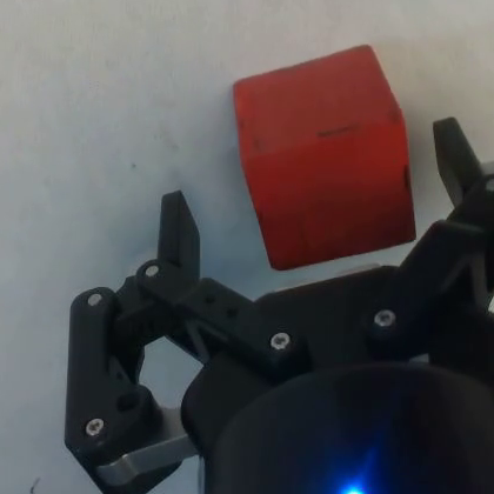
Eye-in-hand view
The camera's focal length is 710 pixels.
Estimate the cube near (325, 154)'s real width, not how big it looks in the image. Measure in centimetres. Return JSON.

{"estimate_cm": 4.8}

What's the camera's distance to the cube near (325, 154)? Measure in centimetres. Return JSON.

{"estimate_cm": 21.1}

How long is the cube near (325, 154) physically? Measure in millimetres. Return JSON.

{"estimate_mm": 67}

